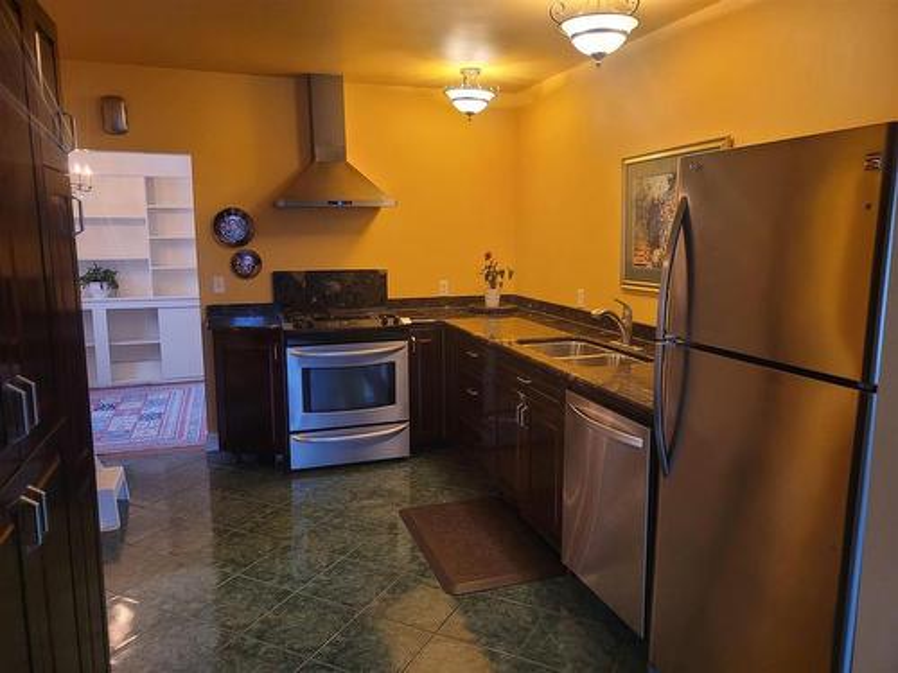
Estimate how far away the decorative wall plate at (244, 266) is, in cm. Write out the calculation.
Endpoints: (229, 264), (262, 264)
Real size ≈ 22.8 cm
Size in pixels = 262 - 229 = 33 px
Focal length ≈ 660 px
Depth = focal length · real size / size in pixels = 660 · 22.8 / 33 = 456.0 cm
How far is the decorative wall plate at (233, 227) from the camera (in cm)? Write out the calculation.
Endpoints: (211, 227), (254, 227)
Real size ≈ 28.9 cm
Size in pixels = 254 - 211 = 43 px
Depth = focal length · real size / size in pixels = 660 · 28.9 / 43 = 443.6 cm
